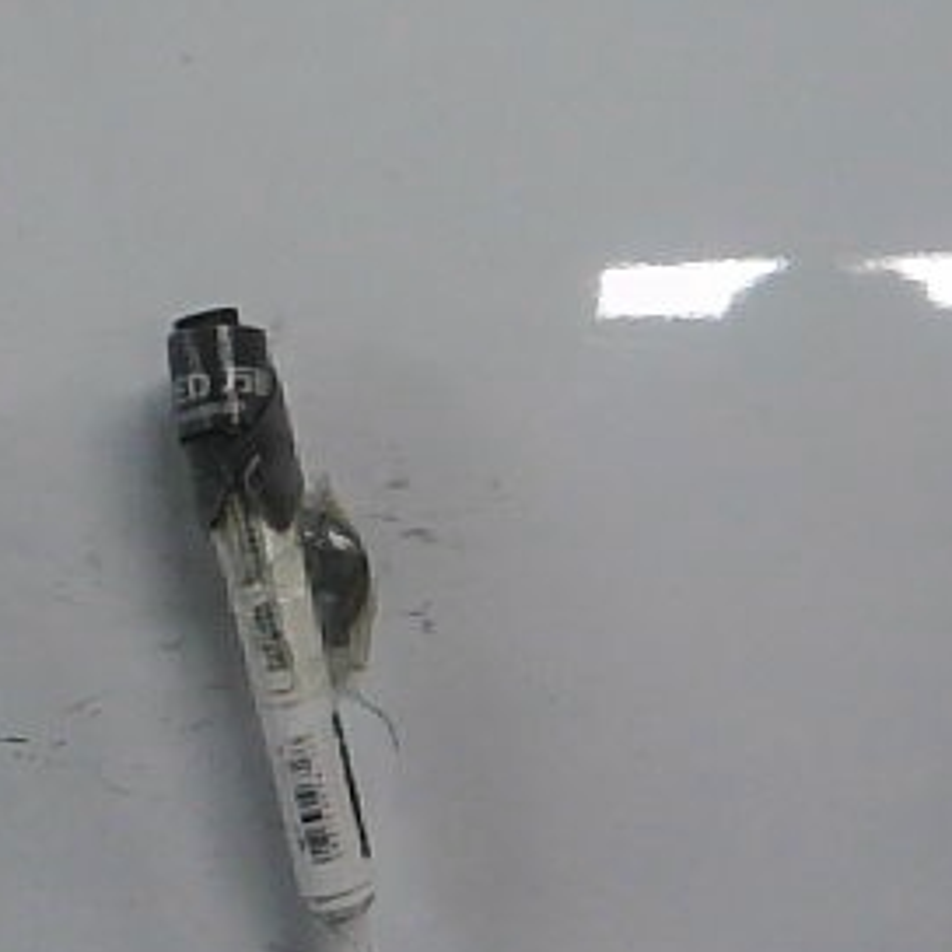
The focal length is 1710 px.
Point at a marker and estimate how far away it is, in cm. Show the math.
Position in the image: (292, 554)
Edge pixels: (221, 310), (374, 882)
Apparent span = sqrt((374 - 221)^2 + (882 - 310)^2) = 592 px
Real span: about 11.2 cm
Depth = focal length * real span / apparent span = 1710 * 11.2 / 592 = 32.4 cm
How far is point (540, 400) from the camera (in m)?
0.353
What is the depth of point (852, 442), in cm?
35.2
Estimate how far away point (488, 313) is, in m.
0.354
